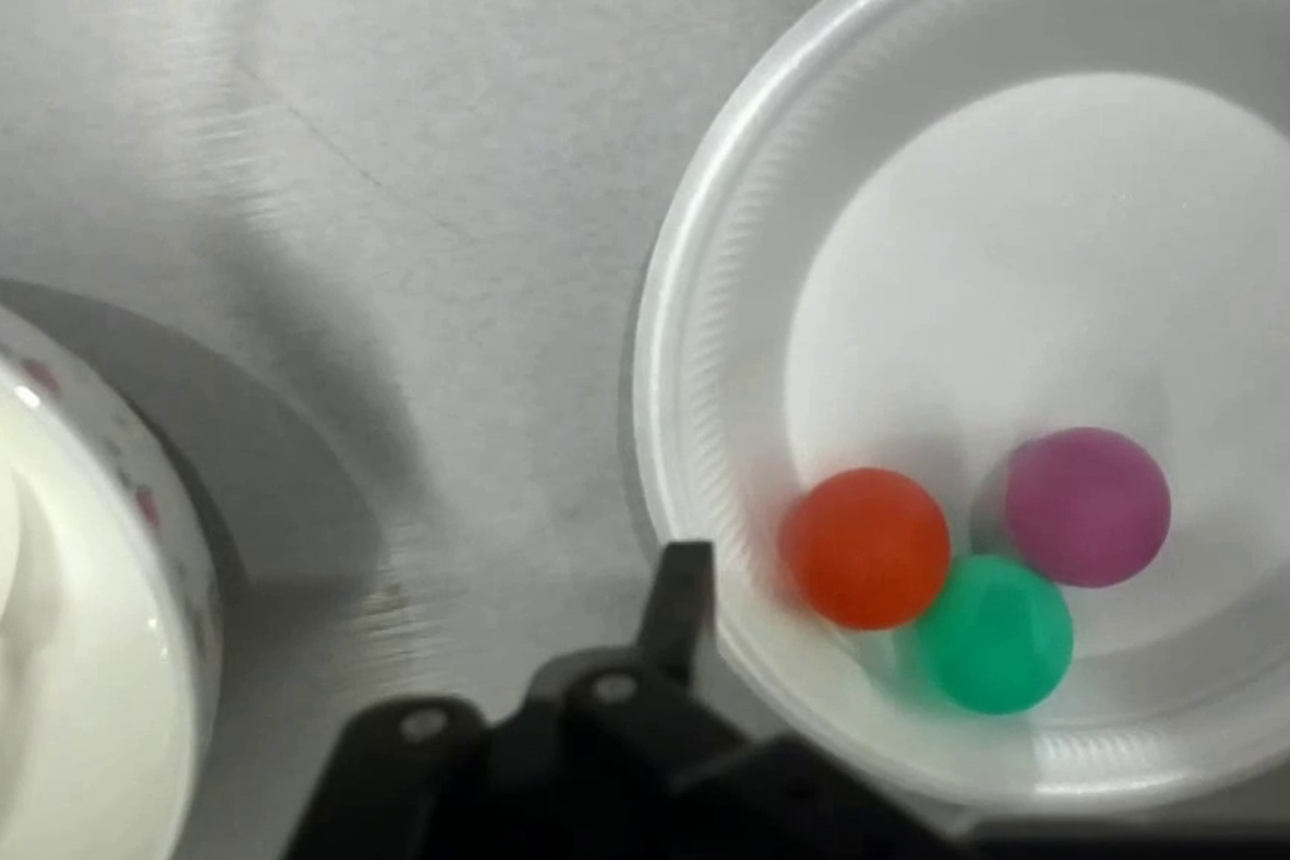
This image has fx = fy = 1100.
Q1. How wide does the hand have to open to take the purple ball at pixel (1087, 508)?
A1. approximately 1.5 in

Q2. Roughly how far is the bowl at pixel (87, 703) from the green ball at pixel (993, 633) in the actual scene?
A2. approximately 8.8 in

Q3. Ignore everything else; how wide is the green ball at pixel (993, 633)?
A3. approximately 1.4 in

Q4. Along the viewing direction, how far away is the white plate at pixel (1177, 270)?
A4. approximately 10.8 in

